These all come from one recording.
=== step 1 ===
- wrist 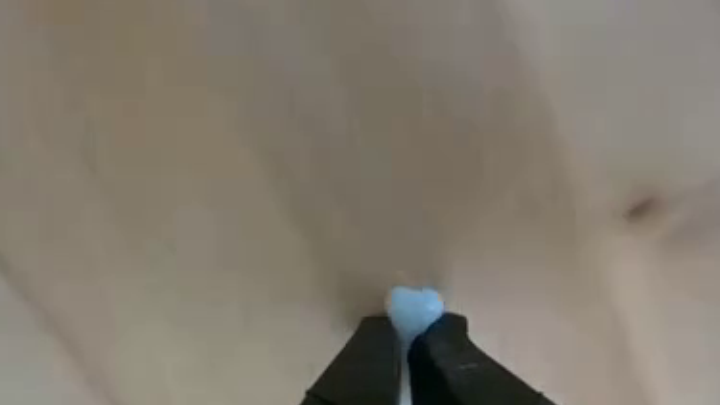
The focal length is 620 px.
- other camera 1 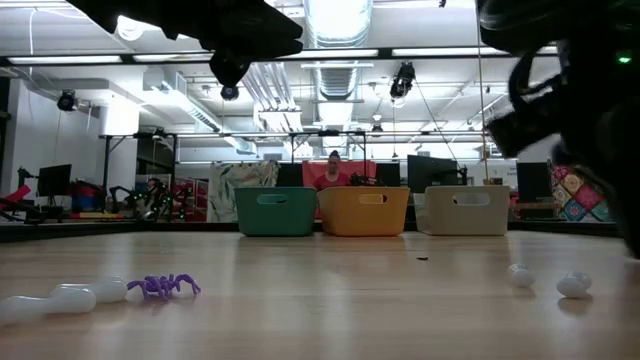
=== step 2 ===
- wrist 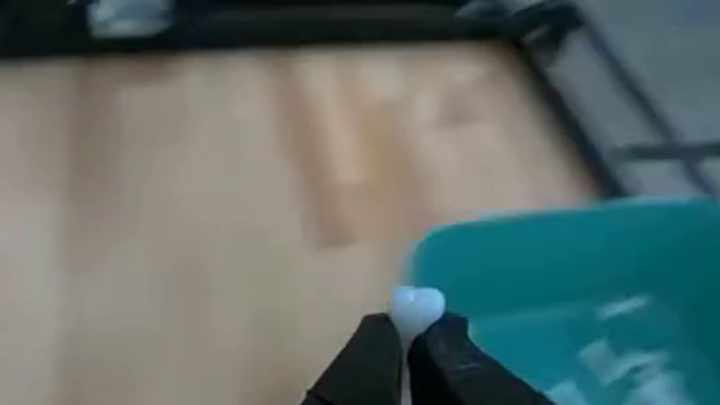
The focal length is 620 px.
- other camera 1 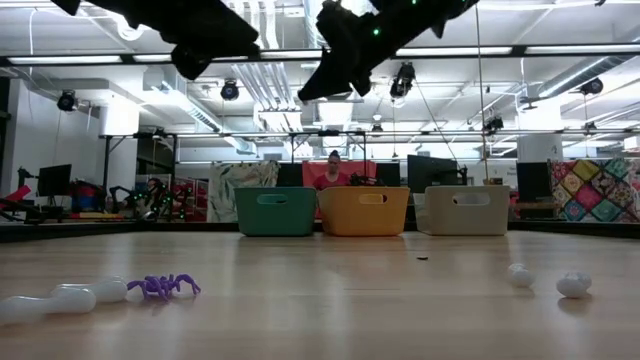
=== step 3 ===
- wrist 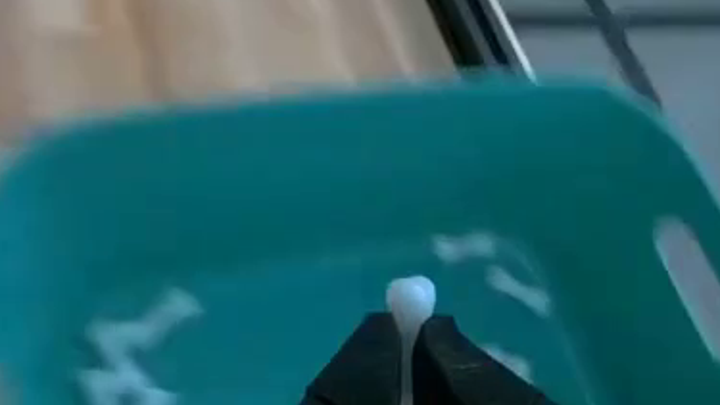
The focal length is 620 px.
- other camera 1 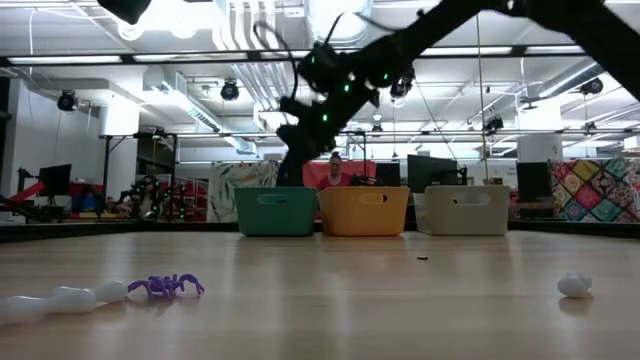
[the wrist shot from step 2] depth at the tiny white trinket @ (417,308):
102 millimeters
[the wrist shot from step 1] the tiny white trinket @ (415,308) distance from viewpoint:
108 millimeters
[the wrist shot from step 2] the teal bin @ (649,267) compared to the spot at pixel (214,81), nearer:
the teal bin @ (649,267)
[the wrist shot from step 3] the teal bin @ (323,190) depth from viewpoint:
202 millimeters
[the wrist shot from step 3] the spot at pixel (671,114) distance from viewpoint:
1617 millimeters
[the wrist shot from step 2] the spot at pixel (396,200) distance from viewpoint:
418 millimeters
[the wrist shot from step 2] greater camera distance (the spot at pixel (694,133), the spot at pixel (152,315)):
the spot at pixel (694,133)
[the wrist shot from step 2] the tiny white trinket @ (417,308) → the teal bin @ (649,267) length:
311 millimeters
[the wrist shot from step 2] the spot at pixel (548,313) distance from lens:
365 millimeters
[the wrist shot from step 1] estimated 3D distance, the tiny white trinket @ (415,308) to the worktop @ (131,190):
51 millimeters
